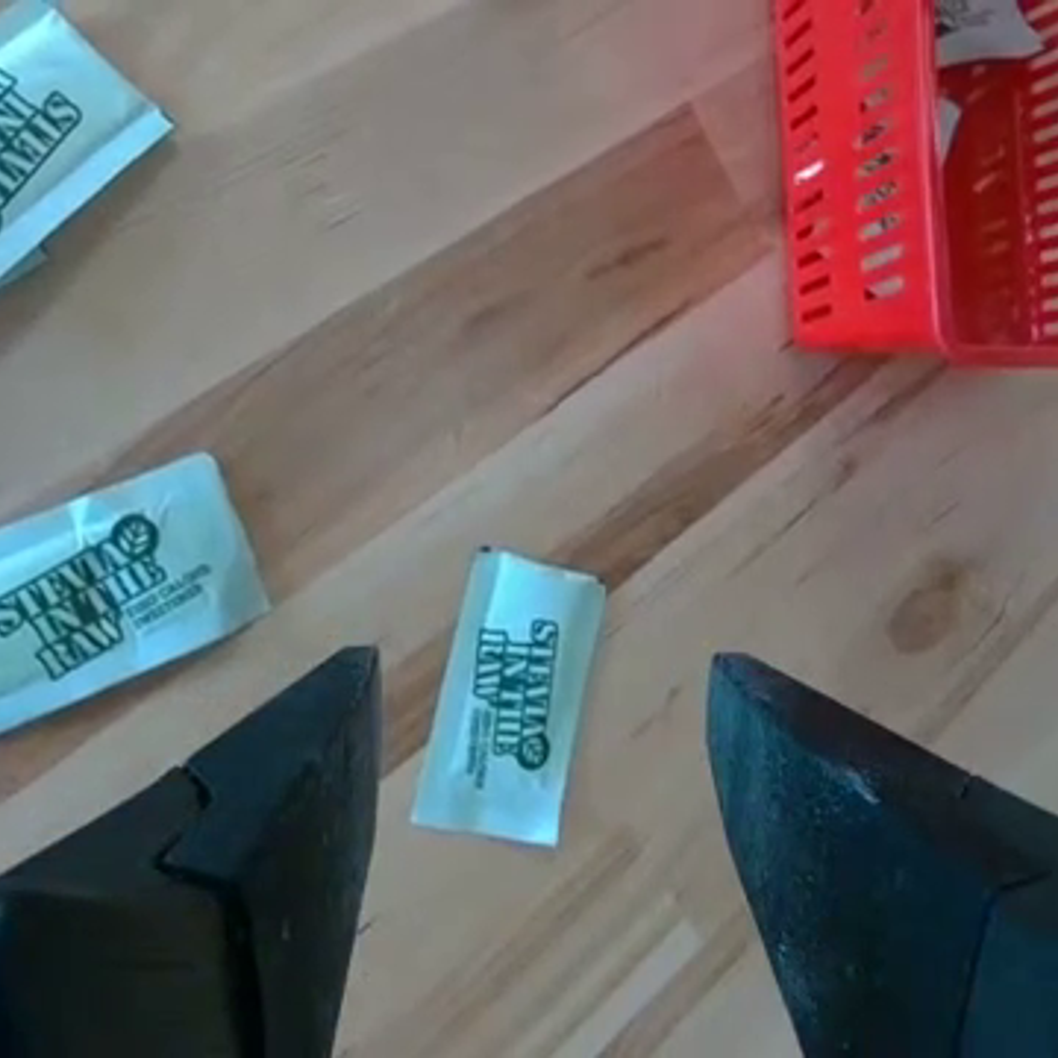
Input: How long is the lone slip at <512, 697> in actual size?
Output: 2.5 in.
